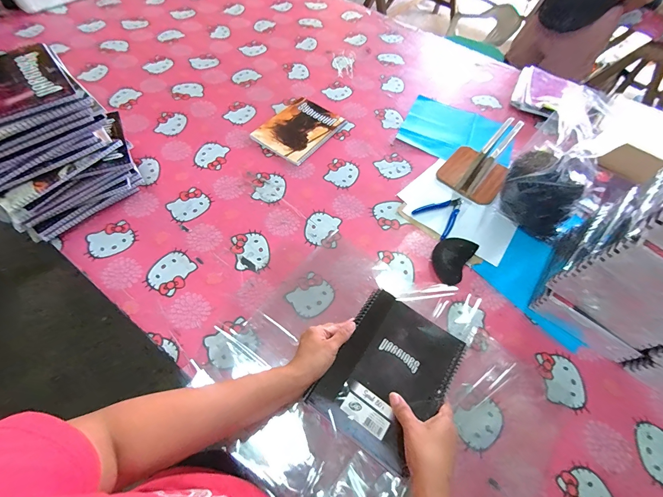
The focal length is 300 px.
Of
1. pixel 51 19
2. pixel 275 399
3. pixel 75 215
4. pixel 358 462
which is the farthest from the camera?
pixel 51 19

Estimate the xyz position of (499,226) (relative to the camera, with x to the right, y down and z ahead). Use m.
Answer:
(0.355, -0.046, 0.644)

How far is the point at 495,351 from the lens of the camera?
514mm

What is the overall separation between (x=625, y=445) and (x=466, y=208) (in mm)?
458

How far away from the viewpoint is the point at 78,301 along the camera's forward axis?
1.32 m

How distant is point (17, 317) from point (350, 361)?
153.1 cm

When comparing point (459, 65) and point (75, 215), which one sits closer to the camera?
point (75, 215)

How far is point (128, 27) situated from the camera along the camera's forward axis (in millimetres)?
964

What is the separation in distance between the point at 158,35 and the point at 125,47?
10.7cm

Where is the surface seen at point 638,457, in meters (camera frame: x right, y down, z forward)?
(0.453, 0.309, 0.449)

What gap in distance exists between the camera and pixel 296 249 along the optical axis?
1.936ft

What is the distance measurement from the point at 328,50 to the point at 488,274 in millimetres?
823

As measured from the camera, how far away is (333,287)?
55.6 centimetres

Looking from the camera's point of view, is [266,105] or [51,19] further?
[51,19]

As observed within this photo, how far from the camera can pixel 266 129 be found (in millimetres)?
744

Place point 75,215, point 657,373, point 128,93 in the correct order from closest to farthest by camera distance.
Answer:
point 657,373 → point 75,215 → point 128,93

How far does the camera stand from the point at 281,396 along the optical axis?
0.38m

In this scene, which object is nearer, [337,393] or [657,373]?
[337,393]

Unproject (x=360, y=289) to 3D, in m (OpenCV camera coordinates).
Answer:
(0.053, 0.075, 0.554)

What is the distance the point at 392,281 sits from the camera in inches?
22.16

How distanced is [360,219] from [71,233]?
558 mm

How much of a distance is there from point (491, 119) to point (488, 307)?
1.840ft

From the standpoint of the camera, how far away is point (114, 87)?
0.80 m
